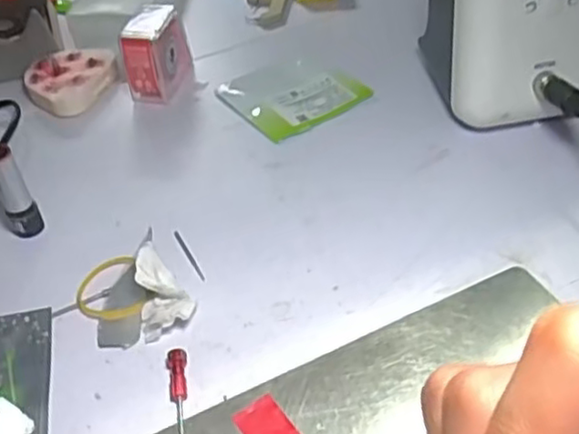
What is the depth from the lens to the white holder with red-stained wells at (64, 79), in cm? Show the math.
Edges: (23, 77), (116, 77)
Real size across the line of sight ≈ 7.2 cm
Size in the image = 116 - 23 = 93 px
Focal length ≈ 680 px
Distance = focal length × real size / size in the image = 680 × 7.2 / 93 = 52.6 cm
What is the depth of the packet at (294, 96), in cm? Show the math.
Edges: (215, 90), (372, 95)
Real size across the line of sight ≈ 11.7 cm
Size in the image = √((372 - 215)² + (95 - 90)²) = 157 px
Distance = focal length × real size / size in the image = 680 × 11.7 / 157 = 50.7 cm
